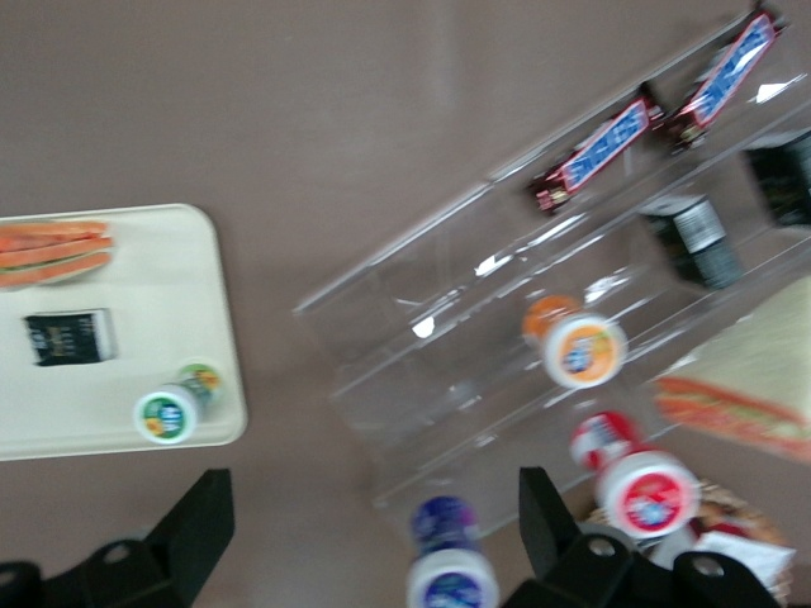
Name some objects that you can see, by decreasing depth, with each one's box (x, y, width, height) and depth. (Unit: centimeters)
wicker basket: [587, 479, 204, 126]; 54.1 cm
white rectangular tray: [0, 204, 247, 256]; 51.5 cm
small black box: [24, 309, 91, 57]; 49.7 cm
small white-capped bottle: [133, 364, 89, 81]; 45.9 cm
chocolate bar: [530, 87, 133, 126]; 44.9 cm
chocolate bar: [653, 5, 133, 148]; 43.9 cm
sandwich: [0, 220, 113, 68]; 43.4 cm
small black box: [745, 129, 66, 96]; 36.6 cm
small black box: [640, 196, 103, 93]; 36.3 cm
small white-capped bottle: [522, 295, 105, 94]; 35.4 cm
small white-capped bottle: [408, 497, 91, 111]; 32.6 cm
sandwich: [656, 277, 155, 184]; 31.3 cm
small white-capped bottle: [570, 412, 131, 128]; 31.1 cm

